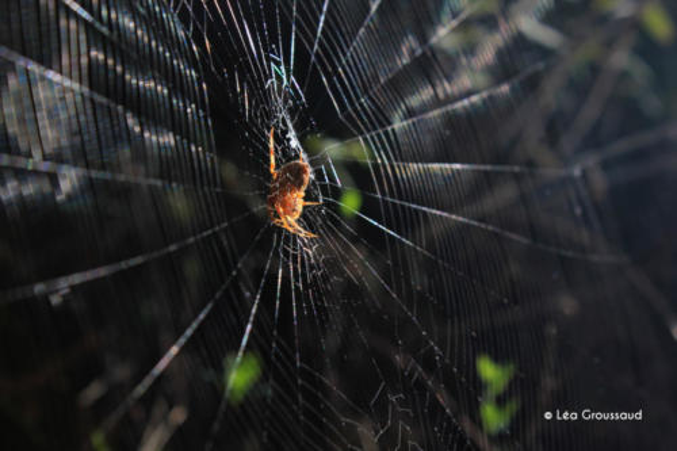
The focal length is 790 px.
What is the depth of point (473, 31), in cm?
26.1
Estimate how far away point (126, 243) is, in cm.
21.6
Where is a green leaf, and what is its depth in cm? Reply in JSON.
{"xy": [241, 375], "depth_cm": 26.0}
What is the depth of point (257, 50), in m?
0.260
